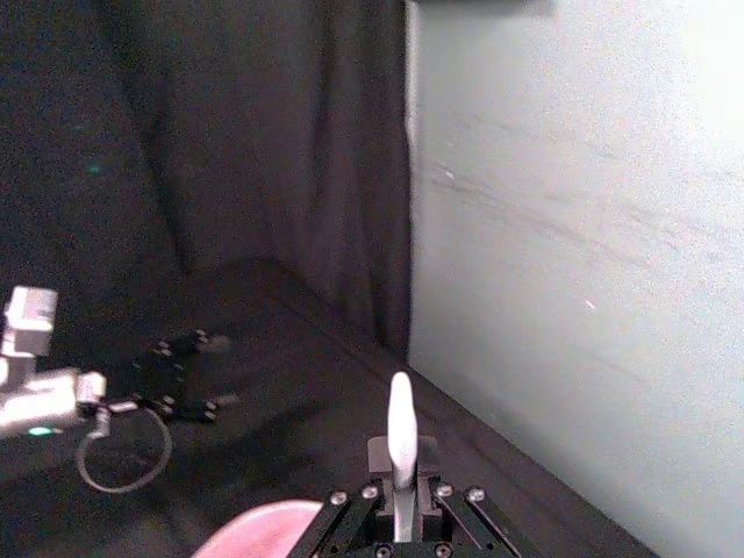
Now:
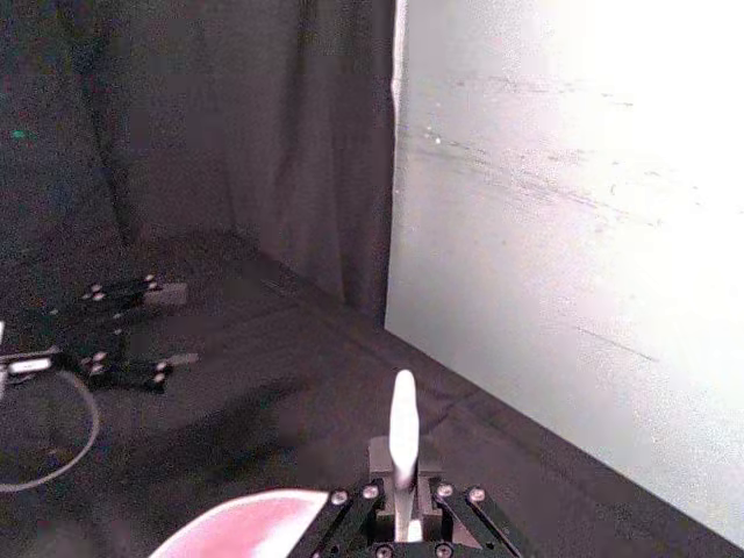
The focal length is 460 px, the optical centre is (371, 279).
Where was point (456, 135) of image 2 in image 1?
[466, 171]
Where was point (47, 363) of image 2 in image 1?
[134, 404]
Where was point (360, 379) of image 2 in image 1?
[371, 404]
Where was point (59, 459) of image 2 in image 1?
[145, 469]
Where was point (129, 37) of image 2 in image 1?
[180, 108]
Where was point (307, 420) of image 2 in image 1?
[325, 439]
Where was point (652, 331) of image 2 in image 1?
[640, 356]
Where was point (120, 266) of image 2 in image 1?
[179, 297]
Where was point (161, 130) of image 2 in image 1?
[208, 180]
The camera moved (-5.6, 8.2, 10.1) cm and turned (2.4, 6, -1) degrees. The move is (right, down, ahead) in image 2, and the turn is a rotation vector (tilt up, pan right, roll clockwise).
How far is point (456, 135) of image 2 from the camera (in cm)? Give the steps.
In image 1: (466, 171)
Lens distortion: small
Without the rotation = (466, 171) rotated by (-2.4, -6, 1) degrees = (418, 194)
Disparity in y = 194 − 135 = 59 px
Pixels from centre = 194 − 279 = -85 px
Depth = (focal length × move down − pixels from centre × move ahead) / disparity = (460 × 8.2 − (-85) × 10.1) / 59 = (3772 − (-858.5)) / 59 = 4630.5 / 59 = 78.5 cm
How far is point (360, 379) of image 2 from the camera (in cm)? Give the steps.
In image 1: (371, 404)
Lens distortion: small
Without the rotation = (371, 404) rotated by (-2.4, -6, 1) degrees = (320, 425)
Disparity in y = 425 − 379 = 46 px
Pixels from centre = 425 − 279 = 146 px
Depth = (focal length × move down − pixels from centre × move ahead) / disparity = (460 × 8.2 − 146 × 10.1) / 46 = (3772 − 1474.6) / 46 = 2297.4 / 46 = 49.9 cm
